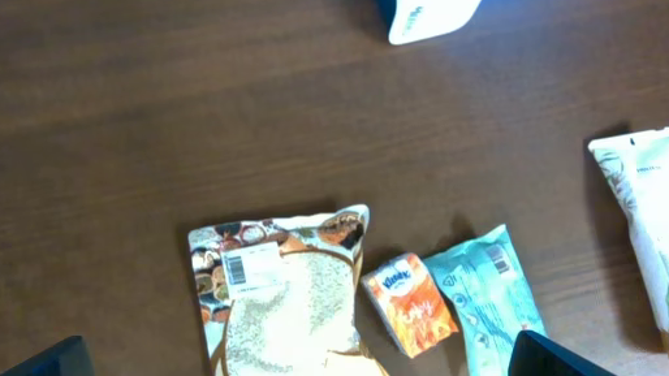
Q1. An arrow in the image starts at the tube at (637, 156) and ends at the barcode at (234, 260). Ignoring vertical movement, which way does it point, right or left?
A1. left

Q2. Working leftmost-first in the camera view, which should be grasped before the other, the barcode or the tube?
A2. the barcode

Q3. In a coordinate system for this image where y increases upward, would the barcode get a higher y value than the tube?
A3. no

